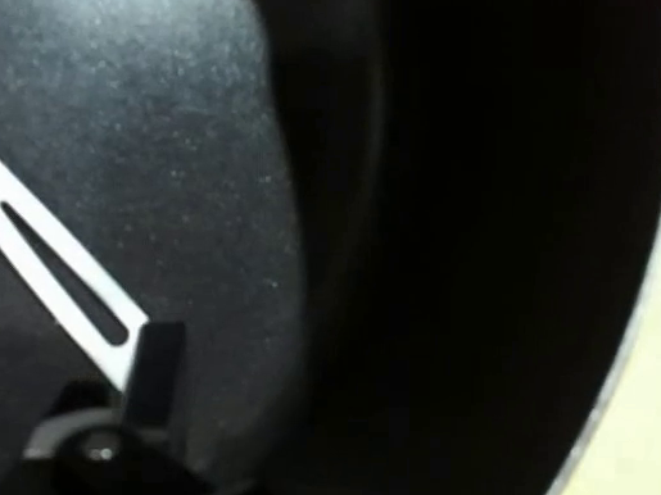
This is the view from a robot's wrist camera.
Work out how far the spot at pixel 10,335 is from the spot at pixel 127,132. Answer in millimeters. 46
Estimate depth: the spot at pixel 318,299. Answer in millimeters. 196
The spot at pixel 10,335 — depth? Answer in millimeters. 178
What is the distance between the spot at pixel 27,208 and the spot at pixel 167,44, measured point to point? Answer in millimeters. 43
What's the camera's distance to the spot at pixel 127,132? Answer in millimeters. 185
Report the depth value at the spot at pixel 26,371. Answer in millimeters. 179
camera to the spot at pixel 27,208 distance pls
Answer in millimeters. 176
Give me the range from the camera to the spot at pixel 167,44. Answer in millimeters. 187
